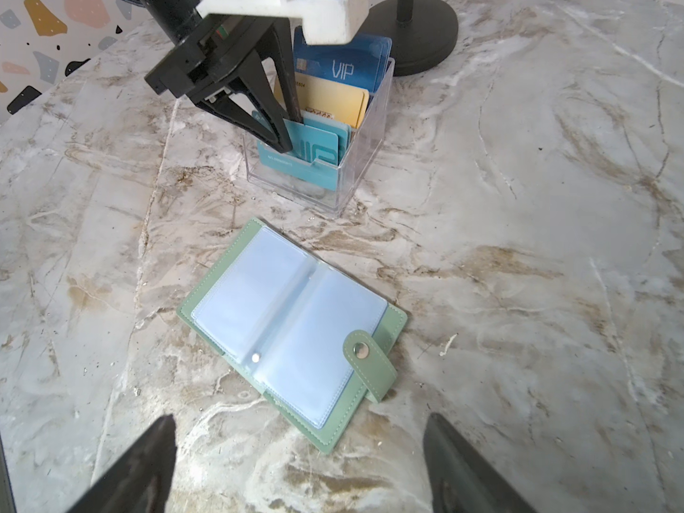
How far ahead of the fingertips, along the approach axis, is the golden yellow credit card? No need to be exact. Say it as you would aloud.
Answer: Two hundred thirty-two millimetres.
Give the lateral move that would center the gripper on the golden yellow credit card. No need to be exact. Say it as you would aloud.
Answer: Twenty-nine millimetres right.
